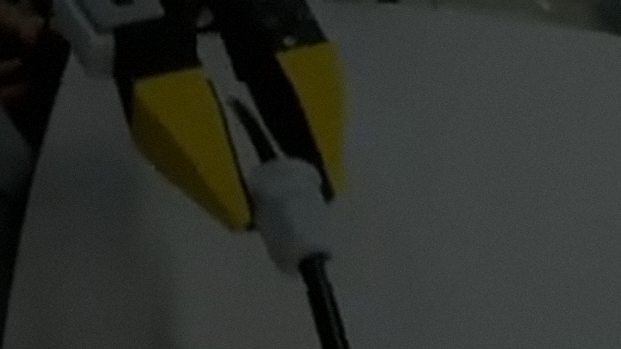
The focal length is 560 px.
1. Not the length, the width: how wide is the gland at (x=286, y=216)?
It's about 1.9 cm across.
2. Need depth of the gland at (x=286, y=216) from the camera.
I'd estimate 14.1 cm.
